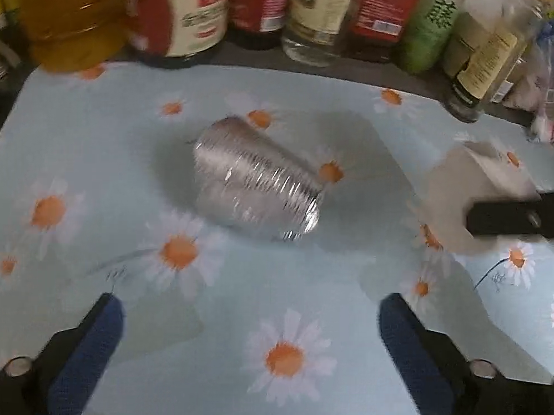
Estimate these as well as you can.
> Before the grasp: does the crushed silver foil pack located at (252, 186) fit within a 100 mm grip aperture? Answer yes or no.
yes
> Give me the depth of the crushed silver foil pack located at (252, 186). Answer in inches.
7.7 in
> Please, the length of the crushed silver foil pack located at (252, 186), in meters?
0.085 m
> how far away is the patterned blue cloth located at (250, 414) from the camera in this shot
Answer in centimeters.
18.0 cm
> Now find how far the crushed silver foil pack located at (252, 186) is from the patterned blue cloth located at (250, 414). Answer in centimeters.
13.8 cm
